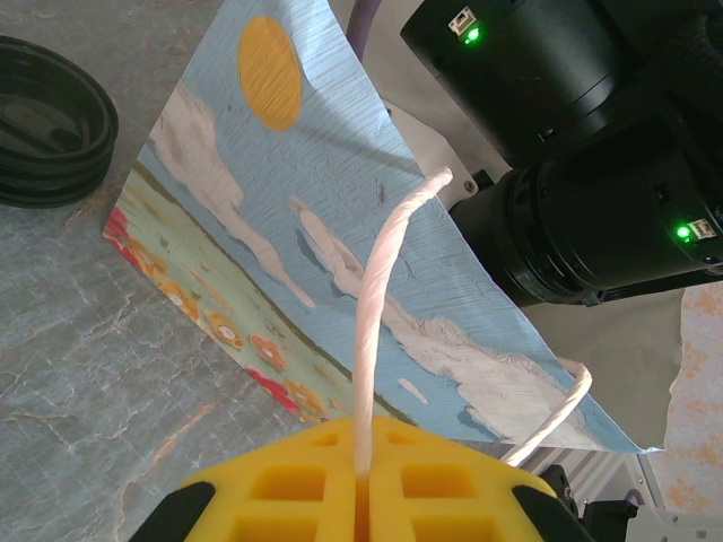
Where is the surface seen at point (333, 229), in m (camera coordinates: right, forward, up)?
(-0.008, 0.154, 0.015)

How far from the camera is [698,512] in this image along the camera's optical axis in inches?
24.80

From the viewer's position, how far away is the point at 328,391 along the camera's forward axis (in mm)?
275

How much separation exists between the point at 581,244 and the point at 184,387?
277 mm

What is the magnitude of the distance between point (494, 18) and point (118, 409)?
1.001ft

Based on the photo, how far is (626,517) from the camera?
37.5 centimetres

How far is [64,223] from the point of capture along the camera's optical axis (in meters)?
0.297

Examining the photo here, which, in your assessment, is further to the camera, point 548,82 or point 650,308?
point 650,308

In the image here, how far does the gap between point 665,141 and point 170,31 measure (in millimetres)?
389

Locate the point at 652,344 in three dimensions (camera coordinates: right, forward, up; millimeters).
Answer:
(138, 205, -34)

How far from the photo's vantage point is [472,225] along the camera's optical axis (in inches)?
7.36

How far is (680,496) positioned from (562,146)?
0.753 meters

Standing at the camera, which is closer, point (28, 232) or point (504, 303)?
point (504, 303)

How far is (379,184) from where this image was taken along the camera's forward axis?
12.8 centimetres

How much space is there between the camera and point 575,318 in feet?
0.782

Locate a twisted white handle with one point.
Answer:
(379, 305)

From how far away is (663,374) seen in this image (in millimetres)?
191

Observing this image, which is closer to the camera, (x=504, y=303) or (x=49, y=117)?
(x=504, y=303)
